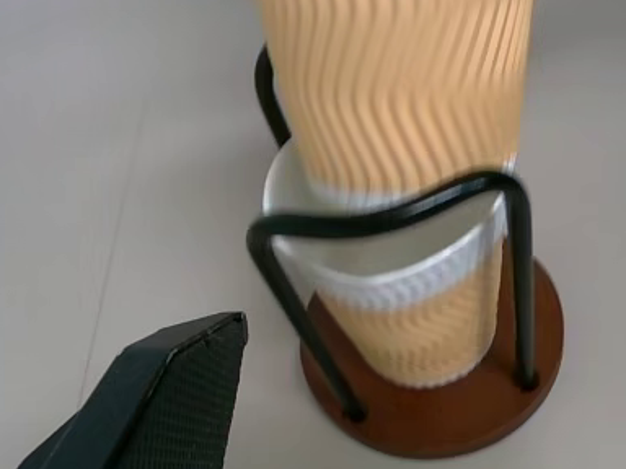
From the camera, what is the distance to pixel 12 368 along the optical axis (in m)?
0.310

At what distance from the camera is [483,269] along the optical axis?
17.5 cm

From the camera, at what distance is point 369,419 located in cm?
23.0

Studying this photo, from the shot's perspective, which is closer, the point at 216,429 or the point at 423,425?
the point at 216,429

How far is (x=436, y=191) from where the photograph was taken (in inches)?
5.44

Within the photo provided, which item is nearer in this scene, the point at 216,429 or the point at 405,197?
the point at 216,429

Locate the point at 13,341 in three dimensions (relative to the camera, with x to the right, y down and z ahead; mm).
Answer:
(-142, 52, 320)

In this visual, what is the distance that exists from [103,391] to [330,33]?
0.261 feet

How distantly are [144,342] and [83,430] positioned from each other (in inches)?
0.69

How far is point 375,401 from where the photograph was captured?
0.766 ft

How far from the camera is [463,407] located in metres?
0.223

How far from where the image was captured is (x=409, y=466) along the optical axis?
226 mm

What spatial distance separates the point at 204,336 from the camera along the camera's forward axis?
3.49 inches

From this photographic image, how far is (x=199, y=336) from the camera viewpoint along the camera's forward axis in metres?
0.088

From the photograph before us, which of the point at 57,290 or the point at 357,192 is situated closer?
the point at 357,192

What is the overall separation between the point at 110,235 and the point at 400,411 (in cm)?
18.8

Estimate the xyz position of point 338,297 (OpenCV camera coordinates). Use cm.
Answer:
(0.7, 1.8, 17.9)

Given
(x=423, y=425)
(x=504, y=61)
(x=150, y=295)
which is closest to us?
(x=504, y=61)

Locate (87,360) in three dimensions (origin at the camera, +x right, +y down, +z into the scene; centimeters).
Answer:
(-10.1, 5.8, 29.9)

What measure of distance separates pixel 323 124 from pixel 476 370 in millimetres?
129

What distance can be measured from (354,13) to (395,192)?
4.2 centimetres

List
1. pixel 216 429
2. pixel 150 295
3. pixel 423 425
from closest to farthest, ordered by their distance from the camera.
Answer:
pixel 216 429 → pixel 423 425 → pixel 150 295

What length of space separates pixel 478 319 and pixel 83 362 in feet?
0.613
